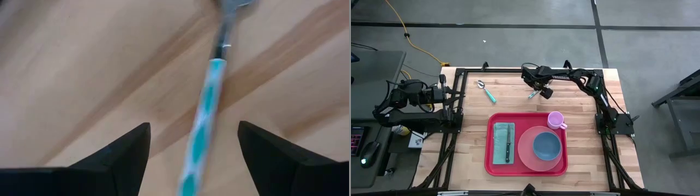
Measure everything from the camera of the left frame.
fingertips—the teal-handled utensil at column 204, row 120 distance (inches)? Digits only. 0.3
